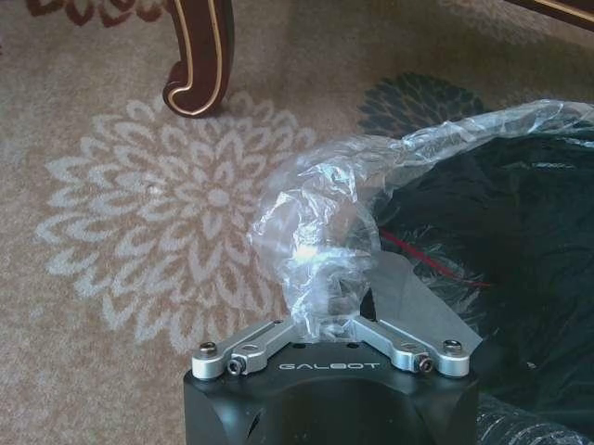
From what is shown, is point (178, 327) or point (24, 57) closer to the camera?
point (178, 327)

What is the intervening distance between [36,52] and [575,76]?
4.124 ft

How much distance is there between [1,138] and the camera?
0.50 meters

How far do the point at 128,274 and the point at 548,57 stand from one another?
46.82 inches

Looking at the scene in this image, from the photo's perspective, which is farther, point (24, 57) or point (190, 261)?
point (24, 57)

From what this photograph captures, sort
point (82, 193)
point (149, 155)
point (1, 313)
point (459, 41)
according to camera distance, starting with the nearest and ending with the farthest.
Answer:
point (1, 313) < point (82, 193) < point (149, 155) < point (459, 41)

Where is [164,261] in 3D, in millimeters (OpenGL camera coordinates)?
(-176, -44, -479)

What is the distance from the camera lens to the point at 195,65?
1.671 feet

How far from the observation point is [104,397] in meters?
0.40

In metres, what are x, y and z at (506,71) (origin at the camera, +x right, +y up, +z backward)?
(0.526, 0.397, -0.918)

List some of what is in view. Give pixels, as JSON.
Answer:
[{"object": "bin", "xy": [520, 241]}, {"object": "clear bag", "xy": [316, 233]}]

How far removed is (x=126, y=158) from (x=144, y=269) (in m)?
0.17

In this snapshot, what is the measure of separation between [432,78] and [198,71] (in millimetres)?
553

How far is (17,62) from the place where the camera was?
559 millimetres

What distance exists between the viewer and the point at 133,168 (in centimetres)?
52.9

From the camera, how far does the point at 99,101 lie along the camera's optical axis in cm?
56.6

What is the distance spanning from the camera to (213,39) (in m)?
0.47

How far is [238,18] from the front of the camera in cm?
74.2
